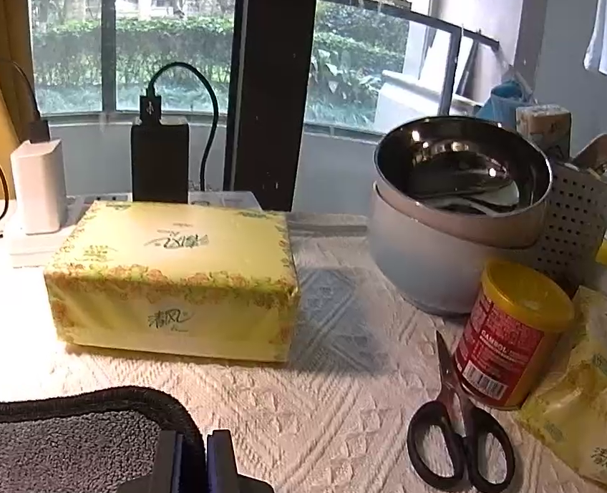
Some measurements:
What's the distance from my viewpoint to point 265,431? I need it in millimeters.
181 mm
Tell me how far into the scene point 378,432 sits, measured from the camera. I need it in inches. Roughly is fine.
8 in
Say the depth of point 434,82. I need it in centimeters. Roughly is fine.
208 cm
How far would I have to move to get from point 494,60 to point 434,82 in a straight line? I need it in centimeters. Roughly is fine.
35 cm
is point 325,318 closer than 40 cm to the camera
yep
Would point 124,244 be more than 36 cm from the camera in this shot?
nope
